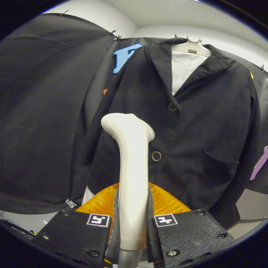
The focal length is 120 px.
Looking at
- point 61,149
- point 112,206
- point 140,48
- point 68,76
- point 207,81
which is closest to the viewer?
point 112,206

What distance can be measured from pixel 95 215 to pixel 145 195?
0.181ft

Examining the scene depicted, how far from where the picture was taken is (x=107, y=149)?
0.28m

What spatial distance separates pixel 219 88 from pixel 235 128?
11.0 centimetres

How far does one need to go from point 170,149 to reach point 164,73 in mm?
194

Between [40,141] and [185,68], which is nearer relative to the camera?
[185,68]

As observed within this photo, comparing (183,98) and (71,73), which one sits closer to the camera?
(183,98)

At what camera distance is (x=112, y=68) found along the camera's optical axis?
32.77 inches

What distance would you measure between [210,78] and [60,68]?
2.657 feet

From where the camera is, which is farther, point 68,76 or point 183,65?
point 68,76

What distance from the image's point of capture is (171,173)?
22.4 cm

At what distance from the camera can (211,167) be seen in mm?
195

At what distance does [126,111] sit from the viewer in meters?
0.28

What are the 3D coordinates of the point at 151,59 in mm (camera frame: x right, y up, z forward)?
(45, 222, 249)

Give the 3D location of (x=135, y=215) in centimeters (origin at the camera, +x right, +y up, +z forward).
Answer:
(0.1, -8.2, 8.2)

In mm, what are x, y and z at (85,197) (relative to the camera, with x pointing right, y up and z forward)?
(-153, -227, 302)

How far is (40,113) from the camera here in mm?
567

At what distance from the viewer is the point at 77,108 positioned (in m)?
0.78

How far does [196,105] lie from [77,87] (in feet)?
2.56

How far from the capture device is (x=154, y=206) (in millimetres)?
85

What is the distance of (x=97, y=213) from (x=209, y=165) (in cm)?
22.0

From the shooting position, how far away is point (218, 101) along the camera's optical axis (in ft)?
0.68

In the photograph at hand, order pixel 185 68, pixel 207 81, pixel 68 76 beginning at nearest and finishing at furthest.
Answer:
1. pixel 207 81
2. pixel 185 68
3. pixel 68 76
